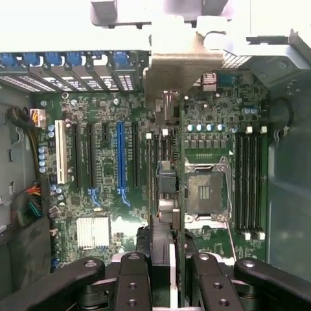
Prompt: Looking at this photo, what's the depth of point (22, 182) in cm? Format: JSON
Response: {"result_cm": 32.0}

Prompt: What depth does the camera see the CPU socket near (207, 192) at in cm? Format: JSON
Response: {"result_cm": 36.1}

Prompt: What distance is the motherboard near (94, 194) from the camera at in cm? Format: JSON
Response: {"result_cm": 34.6}

